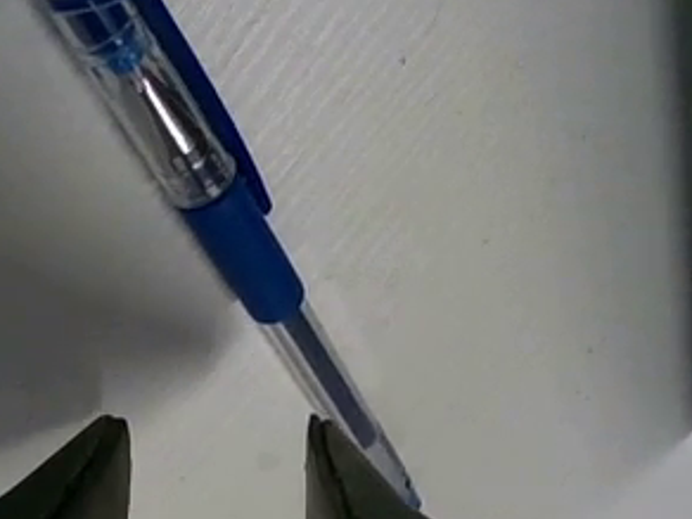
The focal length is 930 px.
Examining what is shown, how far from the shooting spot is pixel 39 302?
13.4cm

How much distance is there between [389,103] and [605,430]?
0.149m

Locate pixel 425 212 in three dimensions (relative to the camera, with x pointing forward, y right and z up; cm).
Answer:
(17.4, 1.4, 0.8)

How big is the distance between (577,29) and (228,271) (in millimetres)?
77

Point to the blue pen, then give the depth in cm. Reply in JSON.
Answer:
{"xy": [209, 197], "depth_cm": 13.3}

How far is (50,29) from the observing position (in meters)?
0.115

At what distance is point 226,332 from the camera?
160 millimetres

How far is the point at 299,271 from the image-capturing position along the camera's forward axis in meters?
0.162

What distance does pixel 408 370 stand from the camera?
0.646 feet

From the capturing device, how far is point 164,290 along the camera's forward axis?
0.146 m

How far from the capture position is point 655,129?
0.202 metres

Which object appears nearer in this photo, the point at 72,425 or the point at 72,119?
the point at 72,119

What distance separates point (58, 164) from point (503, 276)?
0.342ft

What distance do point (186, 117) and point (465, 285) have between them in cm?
8.5

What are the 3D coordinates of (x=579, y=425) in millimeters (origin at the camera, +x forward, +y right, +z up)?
(256, 63, -45)

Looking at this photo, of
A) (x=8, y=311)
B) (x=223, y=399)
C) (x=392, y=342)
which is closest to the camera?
(x=8, y=311)

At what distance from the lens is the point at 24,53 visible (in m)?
0.114

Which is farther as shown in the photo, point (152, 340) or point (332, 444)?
point (152, 340)
